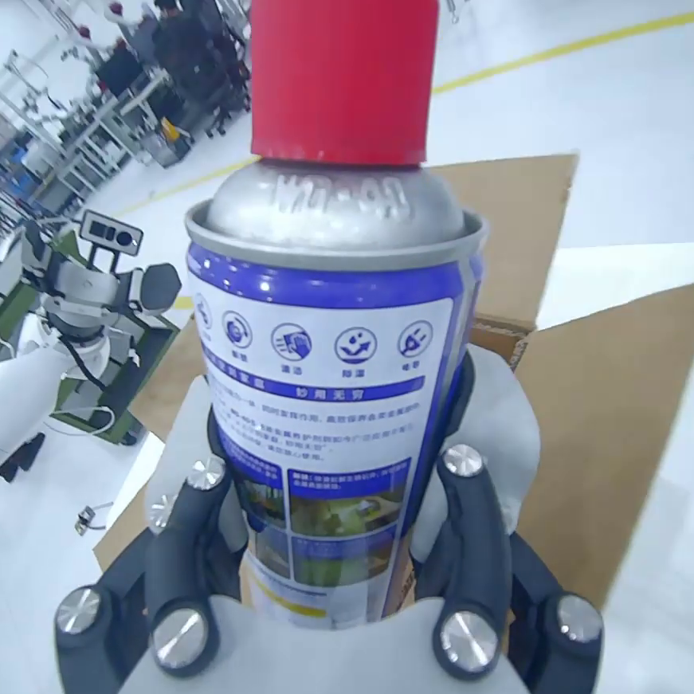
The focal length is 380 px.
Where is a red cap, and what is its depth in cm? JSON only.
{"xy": [341, 46], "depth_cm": 5.3}
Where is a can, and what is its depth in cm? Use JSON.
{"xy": [334, 283], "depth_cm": 5.9}
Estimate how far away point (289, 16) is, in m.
0.05
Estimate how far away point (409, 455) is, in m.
0.08
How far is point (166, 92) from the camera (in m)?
3.83
